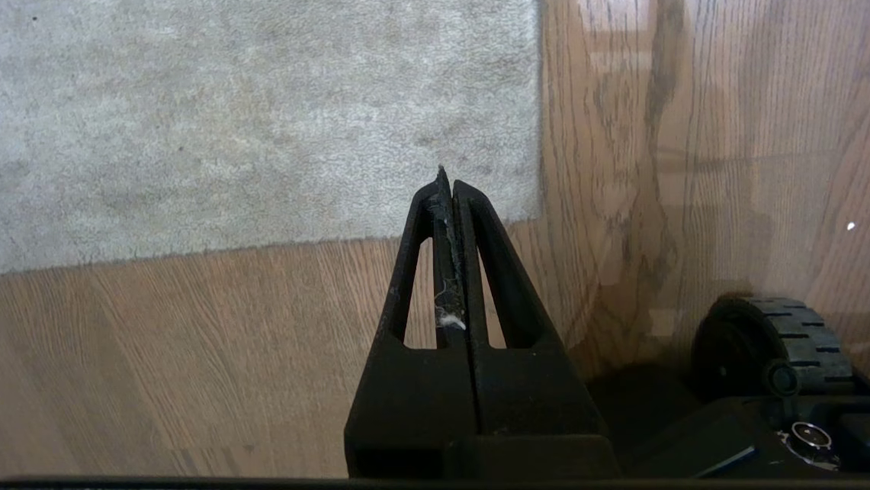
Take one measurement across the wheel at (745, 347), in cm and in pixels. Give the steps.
Actual size ≈ 14.1 cm
Opposite edges: (692, 349), (839, 344)
Apparent size = √((839 - 692)² + (349 - 344)²) = 147 px
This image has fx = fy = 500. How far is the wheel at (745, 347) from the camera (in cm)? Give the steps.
Depth = focal length × actual size / apparent size = 500 × 14.1 / 147 = 48.0 cm
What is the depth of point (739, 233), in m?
0.50
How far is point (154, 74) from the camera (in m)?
0.44
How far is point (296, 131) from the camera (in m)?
0.46
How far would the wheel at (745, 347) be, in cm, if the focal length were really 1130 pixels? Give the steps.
Depth = focal length × actual size / apparent size = 1130 × 14.1 / 147 = 108.4 cm
